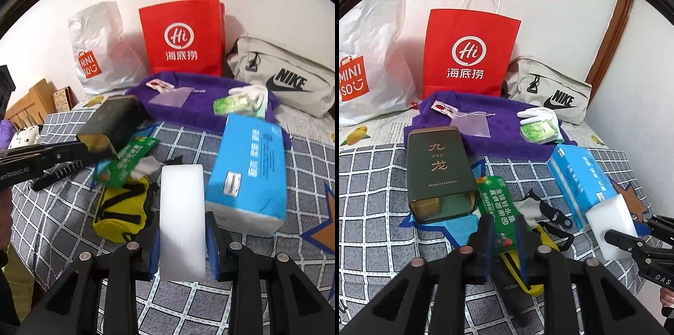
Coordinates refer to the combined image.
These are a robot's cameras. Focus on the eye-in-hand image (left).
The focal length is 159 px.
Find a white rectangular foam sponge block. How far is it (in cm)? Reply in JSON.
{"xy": [182, 221], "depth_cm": 9.2}
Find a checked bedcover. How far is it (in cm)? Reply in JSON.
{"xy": [310, 160], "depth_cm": 22.3}
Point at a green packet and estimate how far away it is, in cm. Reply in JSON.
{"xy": [129, 160], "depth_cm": 22.1}
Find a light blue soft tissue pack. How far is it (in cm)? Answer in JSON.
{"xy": [251, 175], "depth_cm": 15.3}
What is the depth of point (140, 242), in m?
0.08
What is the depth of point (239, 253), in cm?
6.8
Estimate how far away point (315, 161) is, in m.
0.22
